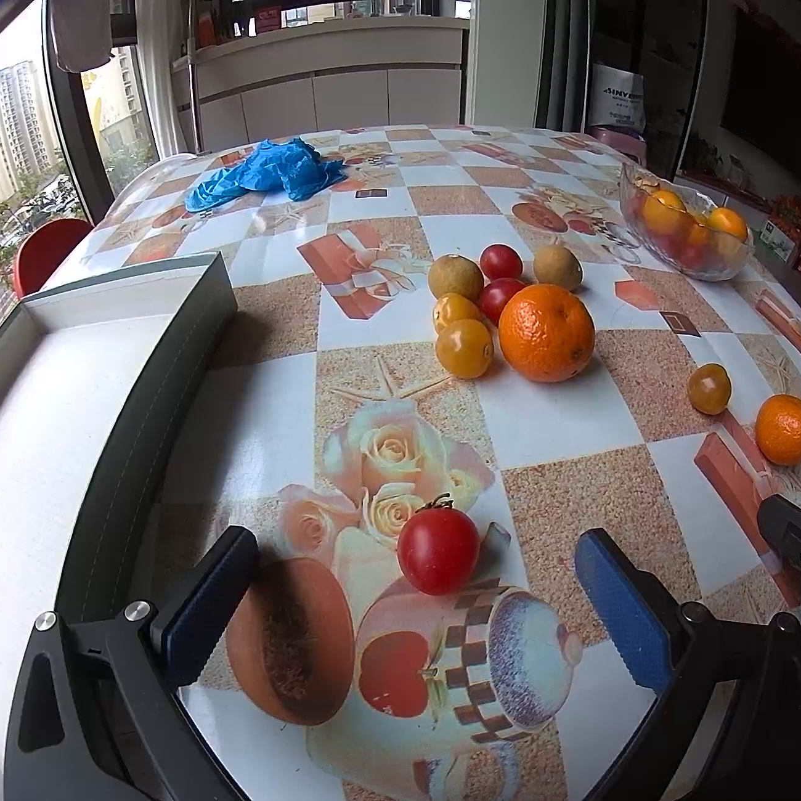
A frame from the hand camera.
With y pointing up, when moving the mouse from the small yellow tomato seen at (x=464, y=345) to the red tomato seen at (x=440, y=538), is the vertical offset negative or positive?
(A) negative
(B) positive
A
If a depth image from this camera shows near things brighter, would the small yellow tomato seen at (x=464, y=345) appear darker than the red tomato seen at (x=440, y=538)?
(A) yes
(B) no
A
Would the red tomato seen at (x=440, y=538) take up more of the picture if it were relocated to the small yellow tomato seen at (x=464, y=345)'s position?
(A) no
(B) yes
A
